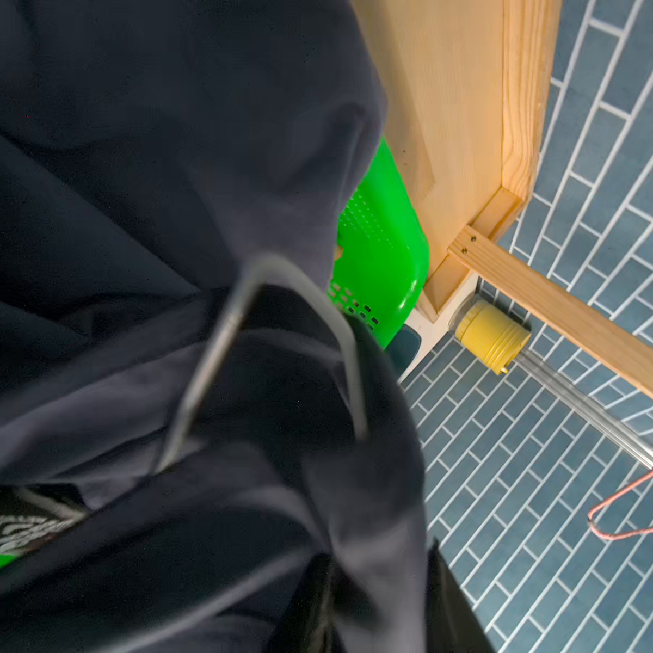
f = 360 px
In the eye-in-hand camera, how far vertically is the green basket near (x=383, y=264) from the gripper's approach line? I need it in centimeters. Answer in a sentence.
For the arm to point straight at the green basket near (x=383, y=264), its up/down shift in the gripper's own frame is 0.9 centimetres up.
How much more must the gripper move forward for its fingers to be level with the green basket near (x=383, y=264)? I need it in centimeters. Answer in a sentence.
Only counting the approach direction, the green basket near (x=383, y=264) is forward of the fingertip plane by 24.3 centimetres.
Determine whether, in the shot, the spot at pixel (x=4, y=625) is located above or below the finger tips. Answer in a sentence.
In the shot, the spot at pixel (x=4, y=625) is below the finger tips.
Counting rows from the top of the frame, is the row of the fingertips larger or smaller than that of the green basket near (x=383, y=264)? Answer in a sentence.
The row number is larger for the fingertips.
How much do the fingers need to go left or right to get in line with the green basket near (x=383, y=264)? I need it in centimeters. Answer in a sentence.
The sideways correction needed to align the end effector with the green basket near (x=383, y=264) is 0.5 centimetres right.
